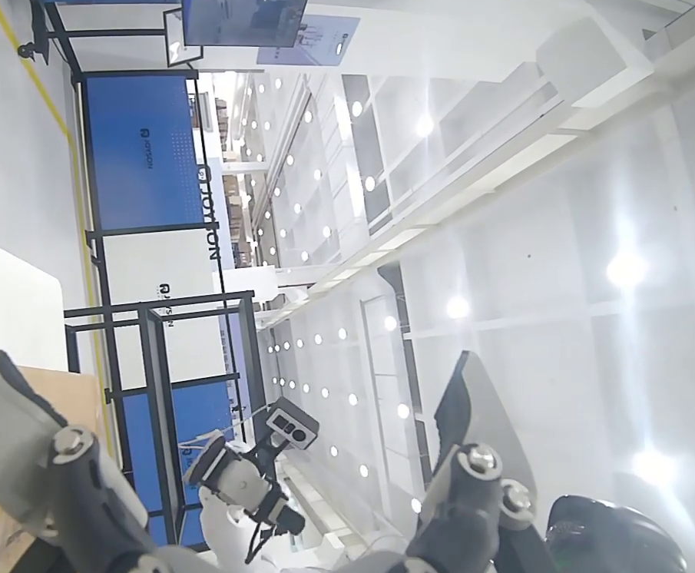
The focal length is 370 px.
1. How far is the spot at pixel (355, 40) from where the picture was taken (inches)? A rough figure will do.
About 137 in.
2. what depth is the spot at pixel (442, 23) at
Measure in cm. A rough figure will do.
About 357 cm.
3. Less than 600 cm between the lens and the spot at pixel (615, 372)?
Yes.
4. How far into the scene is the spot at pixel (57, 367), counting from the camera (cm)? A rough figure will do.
About 66 cm.
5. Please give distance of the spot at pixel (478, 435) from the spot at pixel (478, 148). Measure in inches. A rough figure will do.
About 215 in.
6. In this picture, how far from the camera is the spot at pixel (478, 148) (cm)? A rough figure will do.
About 506 cm.
